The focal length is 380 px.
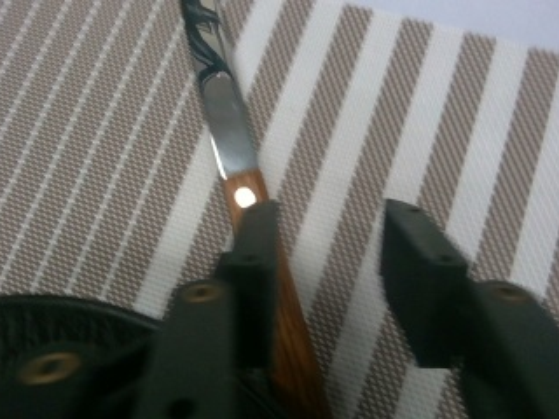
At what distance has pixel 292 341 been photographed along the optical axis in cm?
9.4

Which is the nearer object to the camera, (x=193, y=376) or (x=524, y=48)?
(x=193, y=376)

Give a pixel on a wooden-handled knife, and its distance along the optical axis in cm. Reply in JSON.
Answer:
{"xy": [233, 152], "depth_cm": 13.0}

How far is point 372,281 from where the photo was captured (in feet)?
0.40

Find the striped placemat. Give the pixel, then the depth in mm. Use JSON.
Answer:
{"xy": [465, 138], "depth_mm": 125}

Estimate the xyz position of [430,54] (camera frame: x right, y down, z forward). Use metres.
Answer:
(0.054, -0.055, 0.133)

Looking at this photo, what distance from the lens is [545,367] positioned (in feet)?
0.17

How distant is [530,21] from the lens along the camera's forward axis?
13.0 cm

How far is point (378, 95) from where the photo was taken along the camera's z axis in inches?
5.21

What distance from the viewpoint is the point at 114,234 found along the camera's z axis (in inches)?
5.32

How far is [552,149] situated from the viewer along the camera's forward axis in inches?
4.76

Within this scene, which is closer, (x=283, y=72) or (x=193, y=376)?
(x=193, y=376)

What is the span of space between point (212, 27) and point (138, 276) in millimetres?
95

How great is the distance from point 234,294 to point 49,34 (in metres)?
0.15

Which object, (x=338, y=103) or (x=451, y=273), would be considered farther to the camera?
(x=338, y=103)

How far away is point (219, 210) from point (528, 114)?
0.11m

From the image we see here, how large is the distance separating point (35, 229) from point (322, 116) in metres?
0.11

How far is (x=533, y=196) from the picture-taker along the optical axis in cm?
11.9

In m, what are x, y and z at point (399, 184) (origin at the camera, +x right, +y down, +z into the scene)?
(0.040, -0.008, 0.125)
